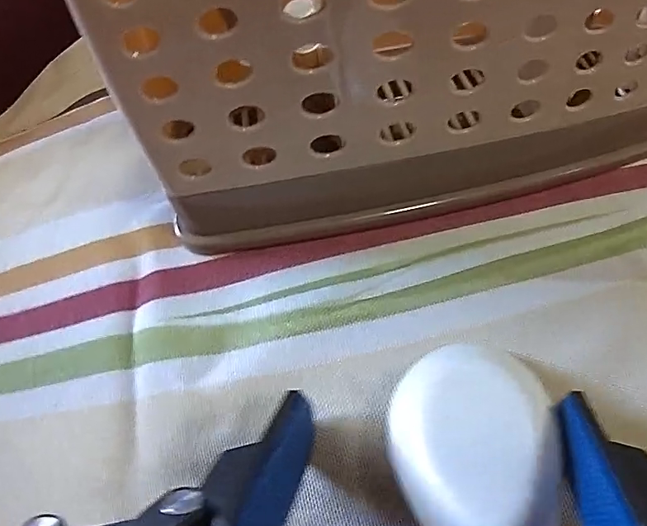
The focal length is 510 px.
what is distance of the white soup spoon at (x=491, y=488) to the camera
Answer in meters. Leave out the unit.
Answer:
0.091
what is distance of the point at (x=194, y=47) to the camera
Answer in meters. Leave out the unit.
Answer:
0.104
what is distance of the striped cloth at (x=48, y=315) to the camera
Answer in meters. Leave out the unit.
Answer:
0.160
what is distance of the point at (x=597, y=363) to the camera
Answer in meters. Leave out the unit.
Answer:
0.117
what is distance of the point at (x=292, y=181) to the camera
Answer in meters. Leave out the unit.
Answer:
0.140
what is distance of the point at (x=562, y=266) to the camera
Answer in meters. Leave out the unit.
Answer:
0.135
